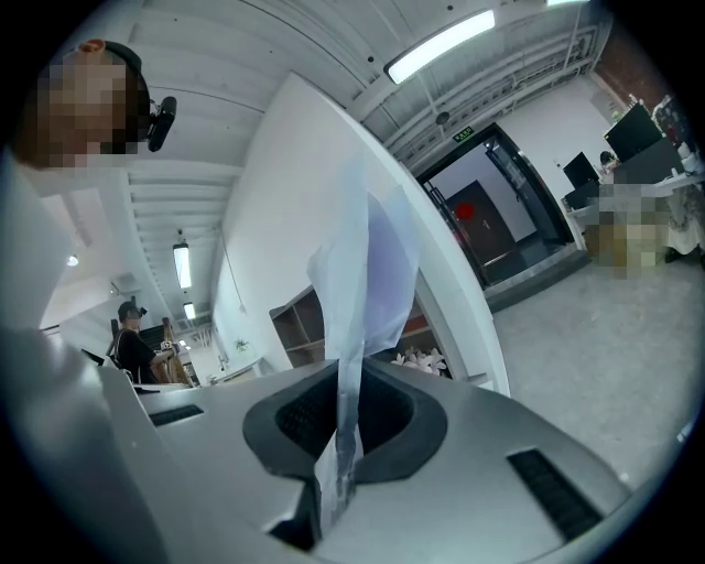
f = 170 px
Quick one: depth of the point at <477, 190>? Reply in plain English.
The depth is 8.9 feet.
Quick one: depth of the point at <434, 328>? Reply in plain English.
The depth is 1.3 feet.
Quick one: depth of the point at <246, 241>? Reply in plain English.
The depth is 4.5 feet.
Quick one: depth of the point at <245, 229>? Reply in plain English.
The depth is 4.5 feet.
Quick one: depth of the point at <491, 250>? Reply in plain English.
The depth is 9.1 feet.
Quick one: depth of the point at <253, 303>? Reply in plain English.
The depth is 4.9 feet.
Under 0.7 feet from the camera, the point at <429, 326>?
No.
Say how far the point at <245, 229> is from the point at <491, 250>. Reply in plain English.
I'd say 13.2 feet.
